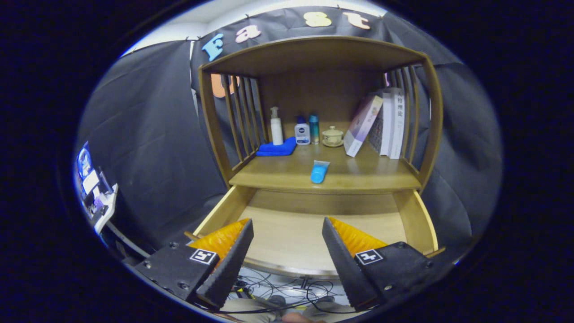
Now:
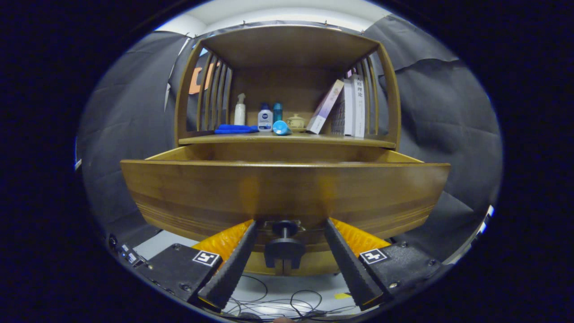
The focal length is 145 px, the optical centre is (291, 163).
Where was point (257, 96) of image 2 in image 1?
[290, 105]
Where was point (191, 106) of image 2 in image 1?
[223, 109]
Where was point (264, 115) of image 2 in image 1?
[301, 130]
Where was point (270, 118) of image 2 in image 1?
[307, 132]
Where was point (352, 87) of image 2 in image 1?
[392, 103]
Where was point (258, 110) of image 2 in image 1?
[294, 123]
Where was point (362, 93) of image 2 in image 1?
[402, 112]
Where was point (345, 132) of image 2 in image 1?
[381, 153]
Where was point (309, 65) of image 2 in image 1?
[341, 67]
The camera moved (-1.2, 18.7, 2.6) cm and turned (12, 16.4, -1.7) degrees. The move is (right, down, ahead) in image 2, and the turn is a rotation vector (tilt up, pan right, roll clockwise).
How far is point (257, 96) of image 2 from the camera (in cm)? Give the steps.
Same point in image 1: (290, 105)
Lens distortion: too large to triangulate
Depth ≈ 56.1 cm
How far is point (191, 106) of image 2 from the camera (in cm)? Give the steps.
Same point in image 1: (223, 109)
Lens distortion: too large to triangulate
Depth ≈ 79.5 cm
